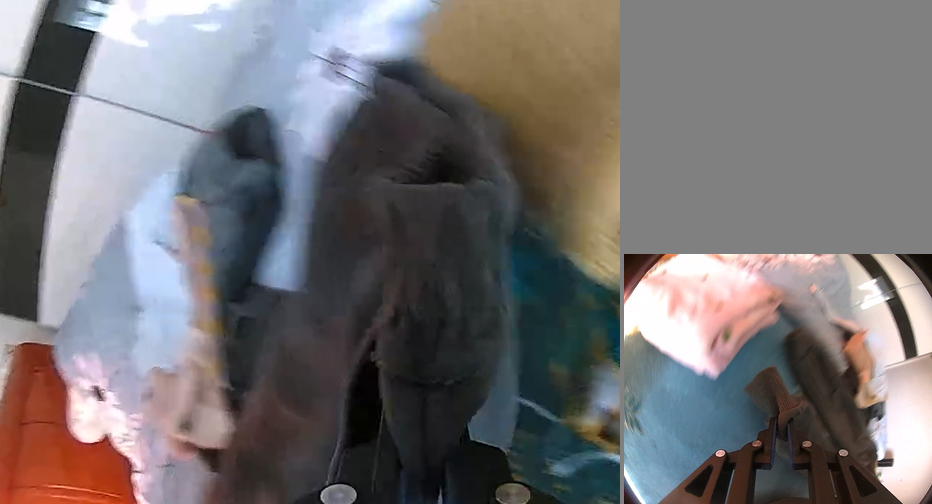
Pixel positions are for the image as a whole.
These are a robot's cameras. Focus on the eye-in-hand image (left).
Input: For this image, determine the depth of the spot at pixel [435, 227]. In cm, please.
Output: The estimated depth of the spot at pixel [435, 227] from the camera is 9.6 cm.
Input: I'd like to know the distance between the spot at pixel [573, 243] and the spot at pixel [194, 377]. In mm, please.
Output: The distance from the spot at pixel [573, 243] to the spot at pixel [194, 377] is 460 mm.
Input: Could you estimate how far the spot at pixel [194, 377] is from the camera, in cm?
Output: From where the picture was taken, the spot at pixel [194, 377] is about 49.6 cm away.
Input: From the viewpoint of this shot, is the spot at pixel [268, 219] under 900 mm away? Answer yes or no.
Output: Yes.
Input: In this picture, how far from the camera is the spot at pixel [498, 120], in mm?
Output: The camera sees the spot at pixel [498, 120] at a depth of 149 mm.
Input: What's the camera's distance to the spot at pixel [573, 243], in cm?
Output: The camera sees the spot at pixel [573, 243] at a depth of 11.4 cm.
